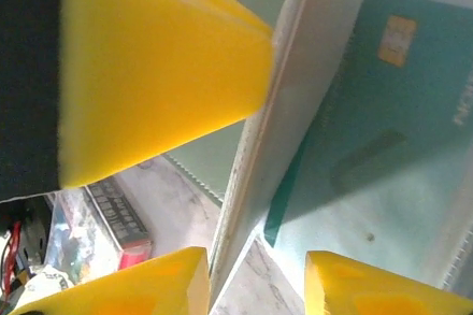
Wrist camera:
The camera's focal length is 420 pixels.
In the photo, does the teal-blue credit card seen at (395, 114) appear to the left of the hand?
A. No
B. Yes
A
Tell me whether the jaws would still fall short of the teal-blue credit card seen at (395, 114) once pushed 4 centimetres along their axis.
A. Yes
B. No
B
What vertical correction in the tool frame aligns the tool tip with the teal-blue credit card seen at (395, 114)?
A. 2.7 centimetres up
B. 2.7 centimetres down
A
